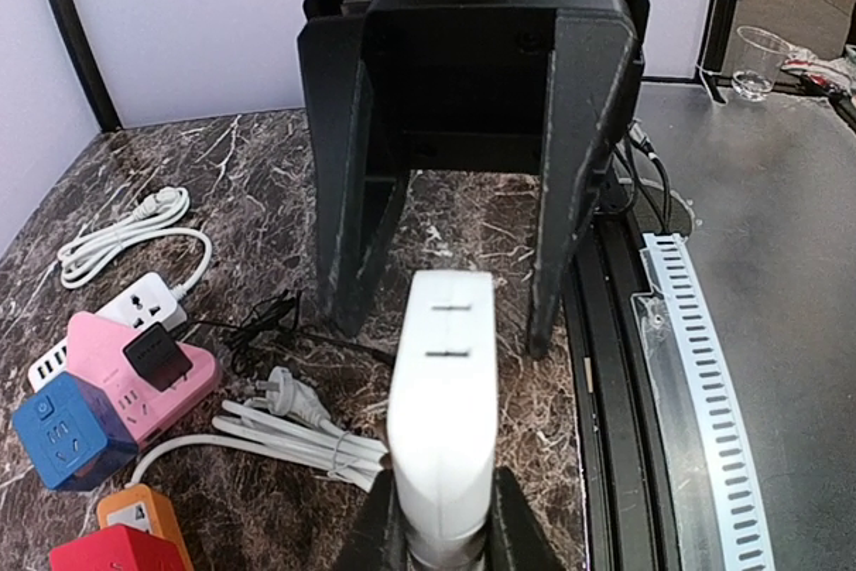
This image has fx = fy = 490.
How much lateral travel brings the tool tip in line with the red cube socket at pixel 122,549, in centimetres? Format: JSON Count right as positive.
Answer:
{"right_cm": -16.3}
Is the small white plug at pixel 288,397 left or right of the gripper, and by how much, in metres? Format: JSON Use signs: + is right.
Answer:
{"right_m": -0.104}
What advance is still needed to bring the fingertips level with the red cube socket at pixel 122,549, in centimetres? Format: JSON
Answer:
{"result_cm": 3.0}
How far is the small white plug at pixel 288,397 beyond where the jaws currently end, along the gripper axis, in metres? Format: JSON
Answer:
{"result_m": 0.170}
